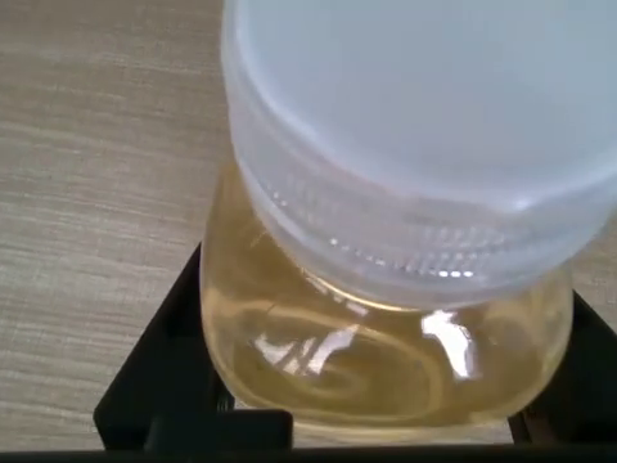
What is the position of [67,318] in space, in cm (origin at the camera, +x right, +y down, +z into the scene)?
(-11.4, 4.1, 20.1)

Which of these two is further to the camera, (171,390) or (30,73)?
(30,73)

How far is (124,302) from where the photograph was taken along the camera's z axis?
0.203m

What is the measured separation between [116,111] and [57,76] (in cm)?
4.7

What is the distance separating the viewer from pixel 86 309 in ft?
0.664

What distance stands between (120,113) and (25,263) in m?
0.095

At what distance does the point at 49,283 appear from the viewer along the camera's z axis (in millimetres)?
207

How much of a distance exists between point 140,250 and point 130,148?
0.199 feet

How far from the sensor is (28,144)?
235 millimetres

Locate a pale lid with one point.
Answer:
[460,104]

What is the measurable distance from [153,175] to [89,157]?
1.51 inches

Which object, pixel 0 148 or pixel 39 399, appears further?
pixel 0 148

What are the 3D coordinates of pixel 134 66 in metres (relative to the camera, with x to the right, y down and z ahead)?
(-0.105, -0.100, 0.255)

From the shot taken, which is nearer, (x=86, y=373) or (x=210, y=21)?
(x=86, y=373)

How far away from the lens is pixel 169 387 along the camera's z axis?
7.3cm

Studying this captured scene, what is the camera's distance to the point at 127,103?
0.804 ft

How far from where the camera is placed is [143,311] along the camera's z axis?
202mm

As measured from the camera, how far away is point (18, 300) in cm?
20.4
